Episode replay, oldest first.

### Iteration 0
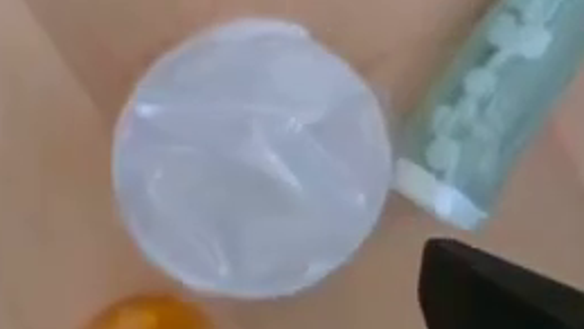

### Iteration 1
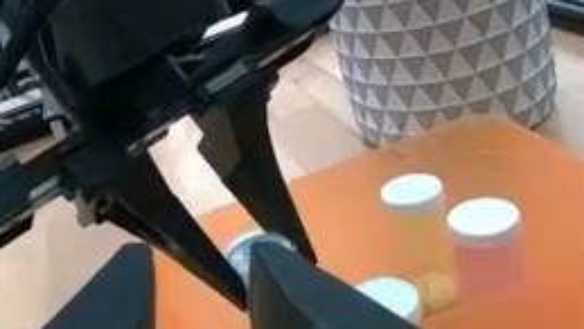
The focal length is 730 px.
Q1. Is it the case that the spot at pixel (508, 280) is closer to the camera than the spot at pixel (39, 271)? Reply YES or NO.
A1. YES

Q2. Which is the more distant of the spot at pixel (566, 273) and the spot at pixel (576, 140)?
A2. It's the spot at pixel (576, 140).

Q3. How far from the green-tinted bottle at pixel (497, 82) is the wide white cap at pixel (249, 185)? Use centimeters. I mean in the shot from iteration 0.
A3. That's roughly 8.3 centimeters.

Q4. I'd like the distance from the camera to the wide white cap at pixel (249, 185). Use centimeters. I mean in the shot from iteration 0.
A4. Roughly 12.0 centimeters from the viewpoint.

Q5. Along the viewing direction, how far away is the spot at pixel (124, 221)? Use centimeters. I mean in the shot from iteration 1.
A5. Depth: 29.5 centimeters.

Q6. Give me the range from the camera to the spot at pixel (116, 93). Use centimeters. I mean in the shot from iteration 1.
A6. Roughly 27.4 centimeters.

